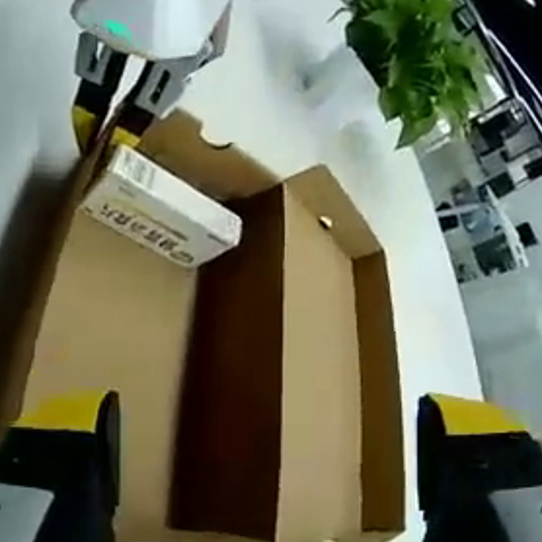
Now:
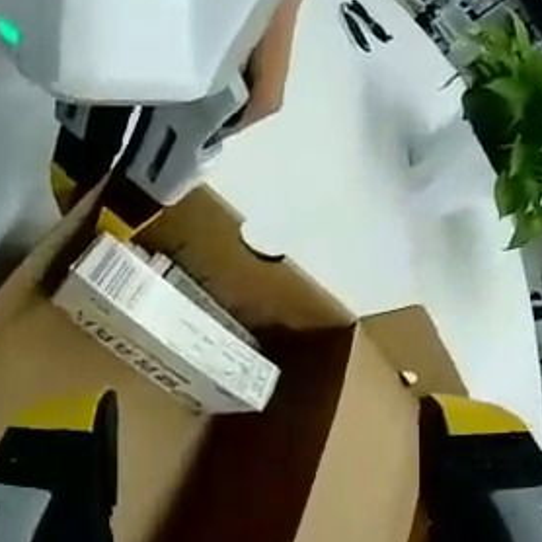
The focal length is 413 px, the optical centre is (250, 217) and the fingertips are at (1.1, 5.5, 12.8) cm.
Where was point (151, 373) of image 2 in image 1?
[155, 243]
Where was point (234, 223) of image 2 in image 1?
[196, 127]
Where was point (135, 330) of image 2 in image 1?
[153, 204]
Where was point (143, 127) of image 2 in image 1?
[147, 72]
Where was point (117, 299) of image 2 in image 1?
[141, 183]
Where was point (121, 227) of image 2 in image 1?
[131, 138]
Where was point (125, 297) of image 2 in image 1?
[145, 182]
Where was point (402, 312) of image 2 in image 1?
[312, 171]
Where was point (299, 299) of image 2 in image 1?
[244, 173]
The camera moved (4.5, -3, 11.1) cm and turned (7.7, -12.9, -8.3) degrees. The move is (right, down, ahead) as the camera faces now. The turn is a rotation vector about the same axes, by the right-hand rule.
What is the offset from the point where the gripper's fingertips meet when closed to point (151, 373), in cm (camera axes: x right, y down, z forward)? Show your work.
In image 1: (155, 243)
Lens distortion: large, but it has little effect on this depth
With the camera's turn undone = (155, 243) rotated by (-7.7, 12.9, 8.3) degrees = (242, 291)
Parallax in x = 242 - 151 = 91 px
Pixels from centre = 242 - 250 = -8 px
Depth = (focal length · move right - pixels from centre · move ahead) / parallax = (413 · 4.5 - (-8) · 11.1) / 91 = (1858.5 - (-88.8)) / 91 = 1947.3 / 91 = 21.4 cm
Right of the camera ≈ -5.6 cm
Down from the camera ≈ 8.8 cm
From the fingertips = (right, down, depth) - fingertips = (-5.6, 8.8, 21.4) - (1.1, 5.5, 12.8) = (-6.7, 3.3, 8.6) cm
Between the fingers? no
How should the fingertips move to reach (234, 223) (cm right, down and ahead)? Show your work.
In image 1: (196, 127)
Lens distortion: small
With the camera's turn undone = (196, 127) rotated by (-7.7, 12.9, 8.3) degrees = (299, 184)
Parallax in x = 299 - 234 = 65 px
Pixels from centre = 299 - 250 = 49 px
Depth = (focal length · move right - pixels from centre · move ahead) / parallax = (413 · 4.5 - 49 · 11.1) / 65 = (1858.5 - 543.9) / 65 = 1314.6 / 65 = 20.2 cm
Right of the camera = (x - centre x) · depth / focal length = (234 - 250) · 20.2 / 413 = -0.8 cm
Down from the camera = (y - centre y) · depth / focal length = (223 - 217) · 20.2 / 413 = 0.3 cm
From the fingertips = (right, down, depth) - fingertips = (-0.8, 0.3, 20.2) - (1.1, 5.5, 12.8) = (-1.9, -5.2, 7.4) cm
Between the fingers? no
